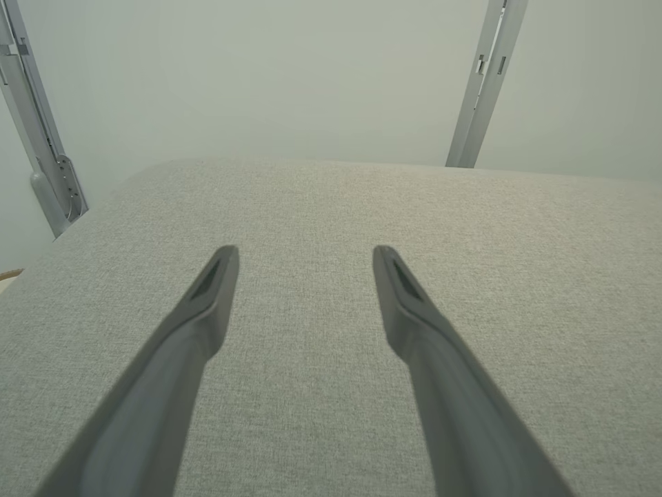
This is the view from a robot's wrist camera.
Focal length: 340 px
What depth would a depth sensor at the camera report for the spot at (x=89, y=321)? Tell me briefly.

The depth is 0.236 m.

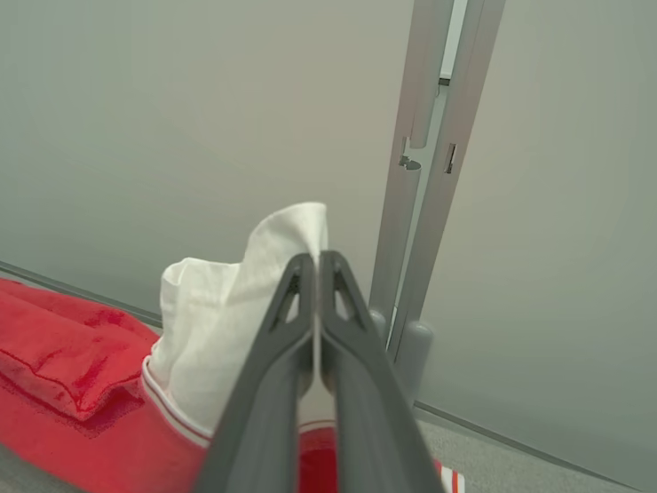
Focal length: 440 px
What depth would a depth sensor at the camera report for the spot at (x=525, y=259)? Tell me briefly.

The depth is 0.416 m.

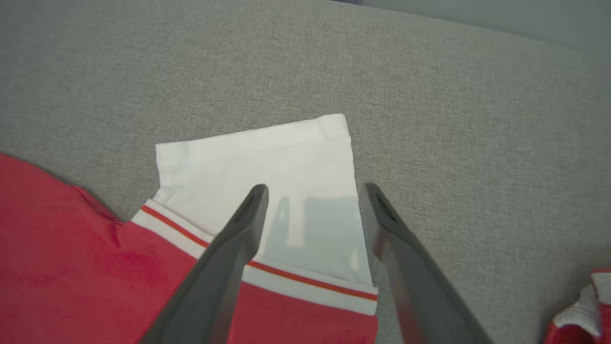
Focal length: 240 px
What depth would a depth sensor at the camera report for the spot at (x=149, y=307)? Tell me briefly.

The depth is 0.148 m.

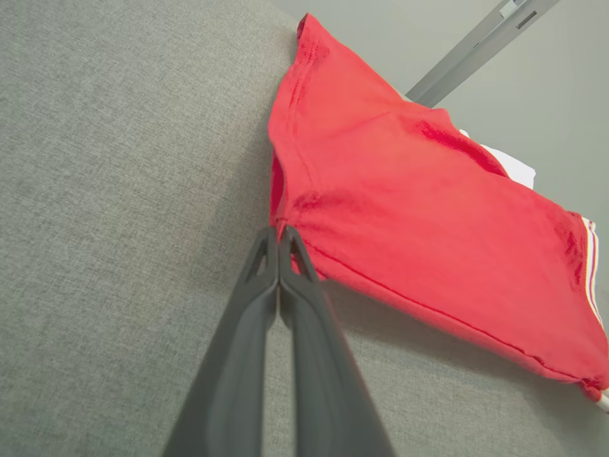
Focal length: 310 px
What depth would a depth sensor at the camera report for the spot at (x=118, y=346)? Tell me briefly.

The depth is 0.126 m.

